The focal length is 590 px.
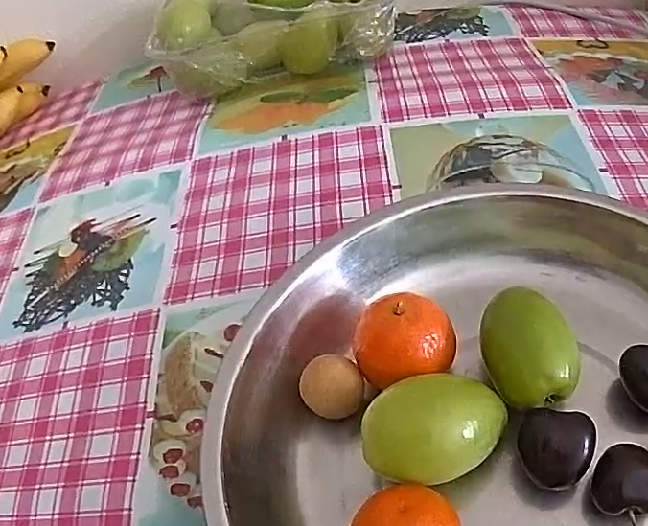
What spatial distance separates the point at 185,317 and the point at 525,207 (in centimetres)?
17.1

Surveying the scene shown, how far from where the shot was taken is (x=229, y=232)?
327 mm

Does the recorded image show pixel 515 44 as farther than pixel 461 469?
Yes

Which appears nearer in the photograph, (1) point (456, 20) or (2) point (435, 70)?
(2) point (435, 70)

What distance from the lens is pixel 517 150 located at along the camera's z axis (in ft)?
1.089

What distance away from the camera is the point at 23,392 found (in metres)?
0.281

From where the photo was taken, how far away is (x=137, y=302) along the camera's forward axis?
30.4cm

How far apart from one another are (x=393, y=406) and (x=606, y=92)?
0.959ft

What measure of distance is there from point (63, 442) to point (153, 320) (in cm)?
7.6

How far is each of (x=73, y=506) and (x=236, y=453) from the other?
92 millimetres

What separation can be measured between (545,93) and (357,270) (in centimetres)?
21.1

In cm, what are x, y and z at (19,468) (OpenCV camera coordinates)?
(-15.1, 9.1, 24.8)

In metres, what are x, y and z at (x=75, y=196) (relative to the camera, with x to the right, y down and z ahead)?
(-0.173, -0.054, 0.391)

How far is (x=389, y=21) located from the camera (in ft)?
1.348

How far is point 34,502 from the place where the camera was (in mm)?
233

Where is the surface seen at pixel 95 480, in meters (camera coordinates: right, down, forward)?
(-0.103, 0.091, 0.235)

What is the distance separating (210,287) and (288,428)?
10.1 cm

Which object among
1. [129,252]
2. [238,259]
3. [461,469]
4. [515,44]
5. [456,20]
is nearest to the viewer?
[461,469]

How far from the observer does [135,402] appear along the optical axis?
0.260 metres

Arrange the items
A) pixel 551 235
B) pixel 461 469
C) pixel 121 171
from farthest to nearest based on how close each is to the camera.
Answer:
pixel 121 171, pixel 551 235, pixel 461 469

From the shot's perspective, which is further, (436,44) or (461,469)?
(436,44)

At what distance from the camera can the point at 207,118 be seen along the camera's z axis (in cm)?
41.9

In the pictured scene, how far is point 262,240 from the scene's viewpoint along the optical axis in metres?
0.318
